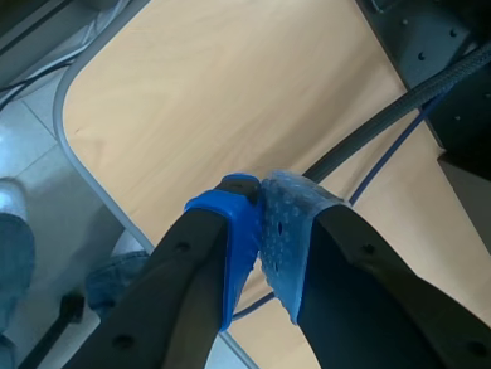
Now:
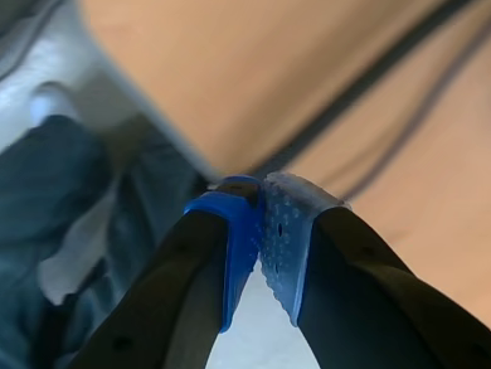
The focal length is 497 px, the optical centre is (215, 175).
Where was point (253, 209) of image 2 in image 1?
on the gripper
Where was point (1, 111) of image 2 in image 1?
out of view
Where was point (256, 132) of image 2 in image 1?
hidden
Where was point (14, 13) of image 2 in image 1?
out of view
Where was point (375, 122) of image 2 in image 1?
hidden
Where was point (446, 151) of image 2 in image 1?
hidden
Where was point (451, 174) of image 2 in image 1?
hidden
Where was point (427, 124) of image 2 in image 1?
hidden
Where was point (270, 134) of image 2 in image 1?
hidden
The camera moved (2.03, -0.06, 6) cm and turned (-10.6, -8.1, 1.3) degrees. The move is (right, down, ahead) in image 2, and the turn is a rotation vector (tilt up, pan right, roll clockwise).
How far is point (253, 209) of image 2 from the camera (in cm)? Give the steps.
Match in image 1: it moves with the camera, so can't triangulate
Estimated depth ~ 11.7 cm
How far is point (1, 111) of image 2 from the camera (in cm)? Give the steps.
Match in image 1: out of view, so can't triangulate
Estimated depth ~ 109.5 cm
